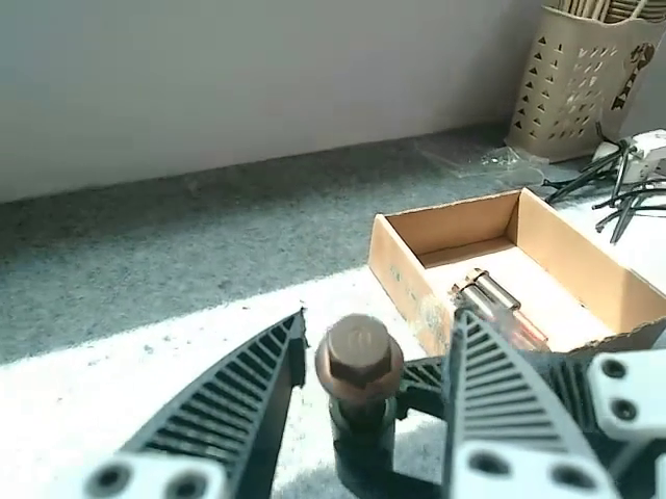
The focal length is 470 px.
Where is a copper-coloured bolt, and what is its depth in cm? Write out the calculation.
Pixel: (359, 361)
Opposite edges: (317, 350), (402, 367)
Size in the image = √((402 − 317)² + (367 − 350)²) = 87 px
Real size ≈ 1.9 cm
Depth = focal length × real size / size in the image = 470 × 1.9 / 87 = 10.3 cm
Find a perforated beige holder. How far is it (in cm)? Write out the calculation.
Pixel: (586, 62)
Opposite edges: (562, 159), (602, 23)
Size in the image = √((602 − 562)² + (159 − 23)²) = 142 px
Real size ≈ 15.0 cm
Depth = focal length × real size / size in the image = 470 × 15.0 / 142 = 49.6 cm
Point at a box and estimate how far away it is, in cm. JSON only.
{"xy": [584, 298], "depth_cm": 37.3}
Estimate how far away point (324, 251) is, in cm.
40.6
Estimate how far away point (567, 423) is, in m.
0.08
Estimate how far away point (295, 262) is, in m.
0.39
